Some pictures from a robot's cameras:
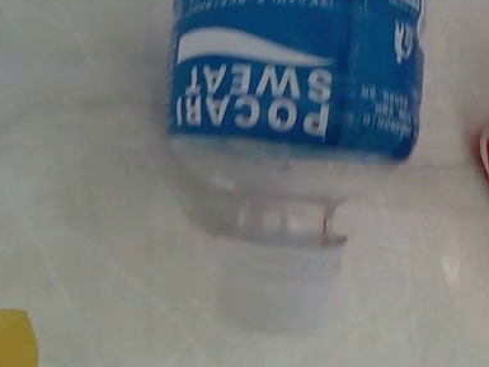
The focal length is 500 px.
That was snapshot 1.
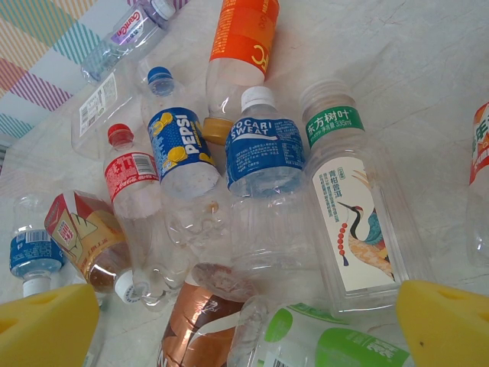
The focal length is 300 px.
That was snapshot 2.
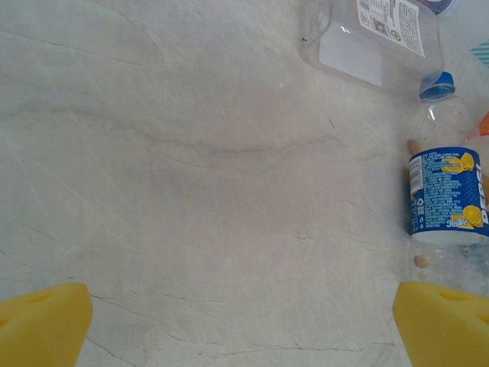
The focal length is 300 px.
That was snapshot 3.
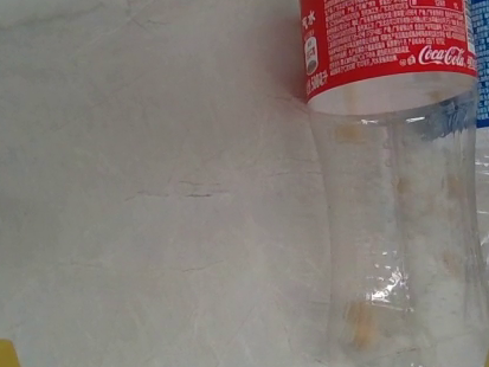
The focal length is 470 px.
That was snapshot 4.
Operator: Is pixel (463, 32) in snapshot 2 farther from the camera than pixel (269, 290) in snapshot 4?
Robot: Yes.
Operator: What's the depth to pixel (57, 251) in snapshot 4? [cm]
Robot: 15.1 cm.
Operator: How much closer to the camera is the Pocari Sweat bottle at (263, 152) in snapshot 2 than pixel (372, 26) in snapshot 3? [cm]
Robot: 4.2 cm.
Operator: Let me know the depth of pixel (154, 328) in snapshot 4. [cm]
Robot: 16.2 cm.
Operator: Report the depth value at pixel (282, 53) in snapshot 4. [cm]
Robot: 19.7 cm.
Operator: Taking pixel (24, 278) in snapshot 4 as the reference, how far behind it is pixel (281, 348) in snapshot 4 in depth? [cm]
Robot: 3.7 cm.
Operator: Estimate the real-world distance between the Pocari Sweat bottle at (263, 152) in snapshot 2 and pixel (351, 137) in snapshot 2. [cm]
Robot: 6.1 cm.
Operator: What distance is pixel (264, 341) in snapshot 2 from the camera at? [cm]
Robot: 18.2 cm.
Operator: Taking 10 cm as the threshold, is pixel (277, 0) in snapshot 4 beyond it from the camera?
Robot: Yes.
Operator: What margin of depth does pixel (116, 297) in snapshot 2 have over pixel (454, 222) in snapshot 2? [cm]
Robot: 16.9 cm.
